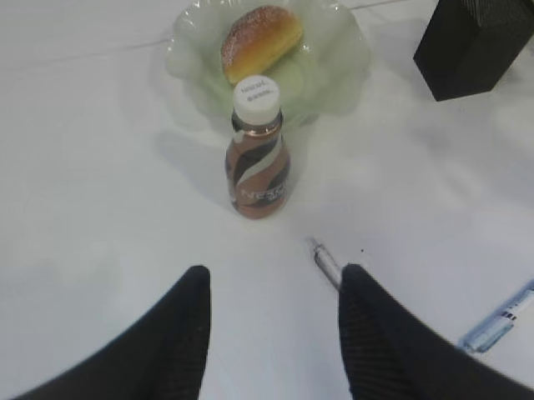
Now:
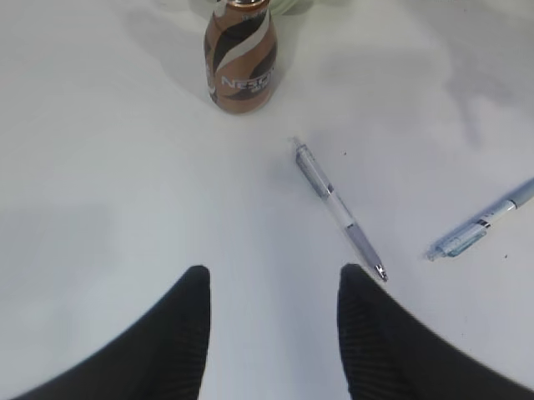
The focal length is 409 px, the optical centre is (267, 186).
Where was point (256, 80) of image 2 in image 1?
[273, 190]
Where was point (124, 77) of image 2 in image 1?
[154, 192]
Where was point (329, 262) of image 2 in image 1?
hidden
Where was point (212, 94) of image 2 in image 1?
[233, 202]
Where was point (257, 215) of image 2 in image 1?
[280, 317]
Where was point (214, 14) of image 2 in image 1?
[234, 140]
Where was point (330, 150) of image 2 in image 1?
[347, 248]
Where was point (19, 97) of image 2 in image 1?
[61, 216]
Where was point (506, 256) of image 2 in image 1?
out of view
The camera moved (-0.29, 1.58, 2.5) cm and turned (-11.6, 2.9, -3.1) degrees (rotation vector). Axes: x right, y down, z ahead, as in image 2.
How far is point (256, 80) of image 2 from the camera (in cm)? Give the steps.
Match in image 1: (273, 190)
Lens distortion: small
Corrected for the turn = (273, 190) rotated by (11.6, -2.9, 3.1) degrees = (254, 106)
Parallax in y = 106 - 80 = 26 px
Pixels from centre = 106 - 186 = -80 px
Depth = (focal length * move down - pixels from centre * move ahead) / parallax = (409 * 1.58 - (-80) * 2.5) / 26 = (646.22 - (-200)) / 26 = 846.22 / 26 = 32.5 cm
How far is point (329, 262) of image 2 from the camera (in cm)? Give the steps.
Match in image 1: hidden, so can't triangulate
Depth ≈ 35.1 cm
